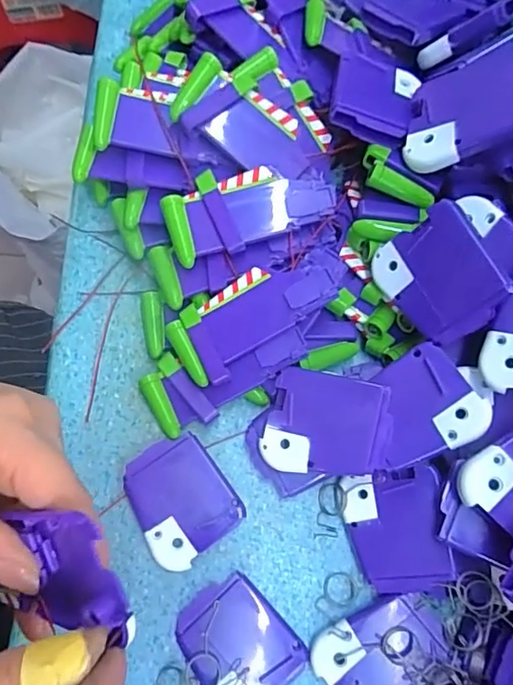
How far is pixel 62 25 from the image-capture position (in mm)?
782

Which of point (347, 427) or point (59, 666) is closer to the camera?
point (59, 666)

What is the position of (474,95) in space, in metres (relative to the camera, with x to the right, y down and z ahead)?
(0.109, -0.121, 0.269)

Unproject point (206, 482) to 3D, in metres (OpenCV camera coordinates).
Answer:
(-0.027, 0.076, 0.269)

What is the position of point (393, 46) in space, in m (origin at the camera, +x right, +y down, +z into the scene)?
(0.083, -0.177, 0.329)

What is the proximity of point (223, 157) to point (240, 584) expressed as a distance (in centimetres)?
23.2

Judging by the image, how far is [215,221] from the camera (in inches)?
11.25

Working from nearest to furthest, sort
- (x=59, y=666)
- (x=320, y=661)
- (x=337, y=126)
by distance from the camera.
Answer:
(x=59, y=666), (x=320, y=661), (x=337, y=126)

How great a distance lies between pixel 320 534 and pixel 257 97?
23.9cm

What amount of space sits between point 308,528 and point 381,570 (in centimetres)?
4.2

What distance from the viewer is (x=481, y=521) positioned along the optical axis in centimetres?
23.5

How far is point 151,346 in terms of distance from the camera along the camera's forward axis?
0.293 meters

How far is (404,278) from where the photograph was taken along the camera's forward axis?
266mm

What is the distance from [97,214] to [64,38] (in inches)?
24.29

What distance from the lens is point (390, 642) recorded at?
0.784 ft

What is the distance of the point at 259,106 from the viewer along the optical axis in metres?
0.293

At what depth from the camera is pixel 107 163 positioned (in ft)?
0.964

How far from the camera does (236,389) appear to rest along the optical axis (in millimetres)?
275

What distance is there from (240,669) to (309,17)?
35.5 cm

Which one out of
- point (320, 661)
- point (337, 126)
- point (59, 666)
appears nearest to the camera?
point (59, 666)

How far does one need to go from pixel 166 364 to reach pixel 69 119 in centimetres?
68.0

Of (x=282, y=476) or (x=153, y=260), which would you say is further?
(x=153, y=260)

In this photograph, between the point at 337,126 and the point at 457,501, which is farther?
the point at 337,126
